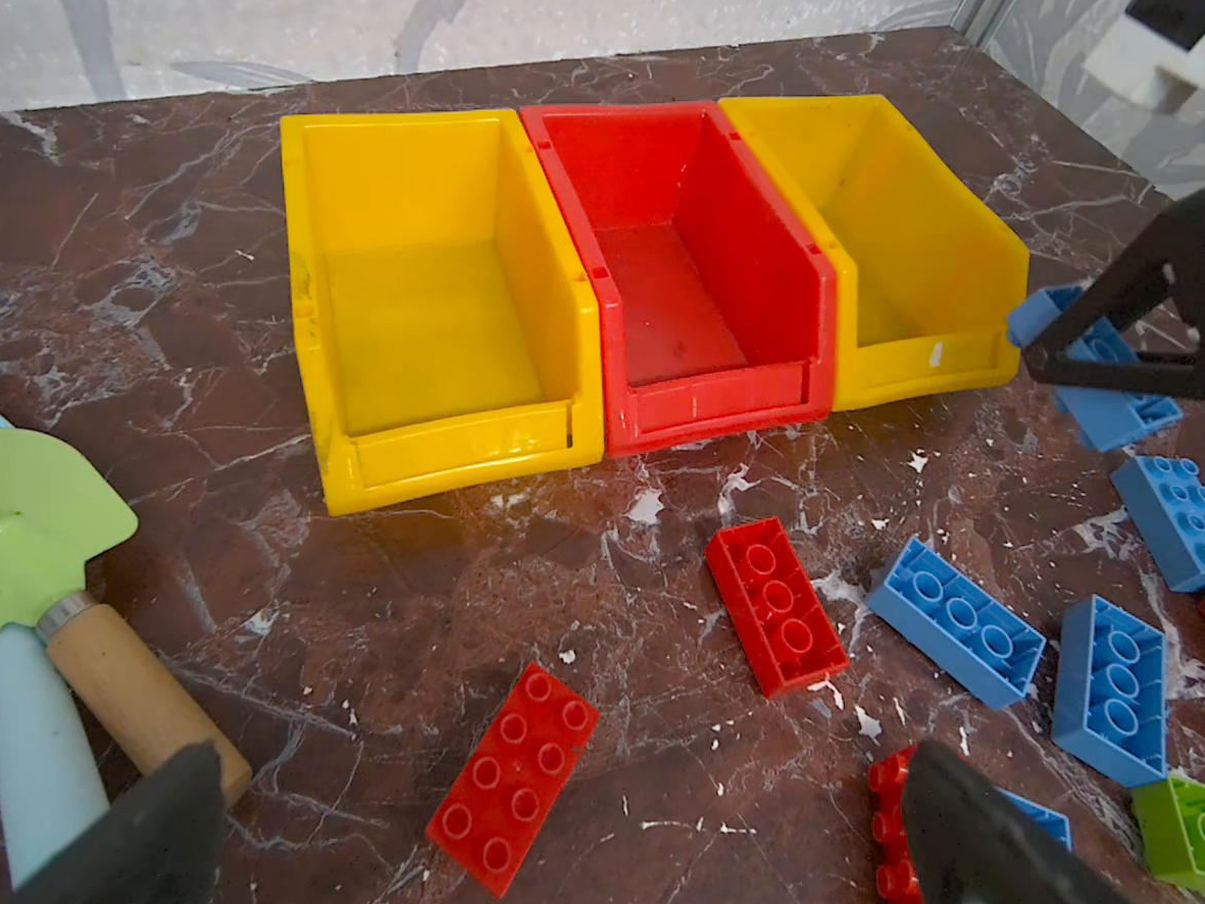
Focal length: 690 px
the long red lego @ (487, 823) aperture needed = 0.03 metres
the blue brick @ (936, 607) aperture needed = 0.04 metres
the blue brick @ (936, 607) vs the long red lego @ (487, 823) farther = the blue brick
